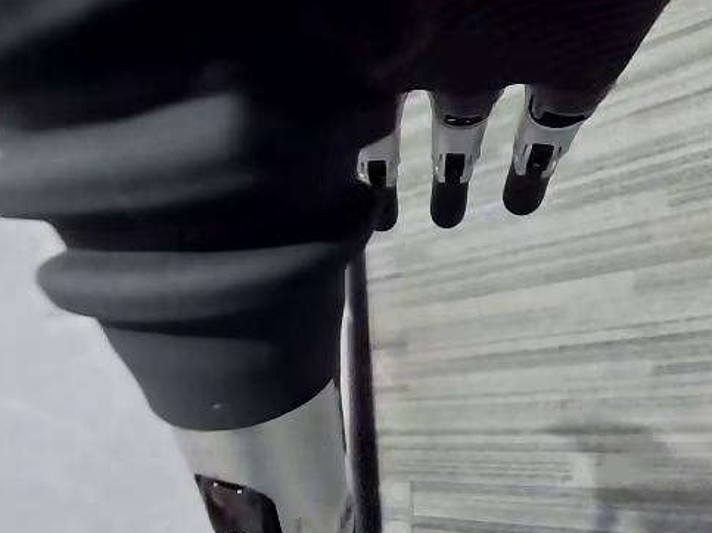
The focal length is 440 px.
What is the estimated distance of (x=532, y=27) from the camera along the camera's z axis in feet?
0.222

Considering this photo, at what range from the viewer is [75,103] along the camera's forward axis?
0.152ft

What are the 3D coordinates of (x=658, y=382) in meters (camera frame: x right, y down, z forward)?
(0.333, 0.127, 0.461)

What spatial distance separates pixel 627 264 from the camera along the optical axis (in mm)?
519

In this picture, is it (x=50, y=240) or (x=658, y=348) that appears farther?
(x=658, y=348)

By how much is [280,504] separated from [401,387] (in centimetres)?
61.1

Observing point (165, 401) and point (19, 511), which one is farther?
point (19, 511)

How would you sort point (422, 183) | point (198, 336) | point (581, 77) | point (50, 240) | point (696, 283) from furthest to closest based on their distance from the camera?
point (422, 183) > point (696, 283) > point (50, 240) > point (581, 77) > point (198, 336)

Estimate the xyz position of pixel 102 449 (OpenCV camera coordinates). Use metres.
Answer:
(-0.212, 0.154, 0.371)

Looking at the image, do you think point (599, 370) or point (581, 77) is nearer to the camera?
point (581, 77)

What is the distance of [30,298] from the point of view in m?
0.359

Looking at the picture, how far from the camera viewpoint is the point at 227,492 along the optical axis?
0.066 meters

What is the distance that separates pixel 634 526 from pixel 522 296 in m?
0.290

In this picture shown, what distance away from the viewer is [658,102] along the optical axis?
55.3cm

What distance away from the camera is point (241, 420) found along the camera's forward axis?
0.194 feet

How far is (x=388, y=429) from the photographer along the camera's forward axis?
0.646 meters

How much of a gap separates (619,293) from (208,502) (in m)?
0.559

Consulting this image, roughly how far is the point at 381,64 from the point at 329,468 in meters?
0.059

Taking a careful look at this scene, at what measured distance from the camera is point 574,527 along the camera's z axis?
0.465 metres

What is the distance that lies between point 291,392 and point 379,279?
68.0 cm

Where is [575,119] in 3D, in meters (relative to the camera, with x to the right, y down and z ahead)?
(0.059, -0.039, 0.121)

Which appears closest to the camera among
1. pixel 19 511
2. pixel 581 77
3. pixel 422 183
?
pixel 581 77

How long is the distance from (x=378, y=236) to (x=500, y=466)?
0.411m
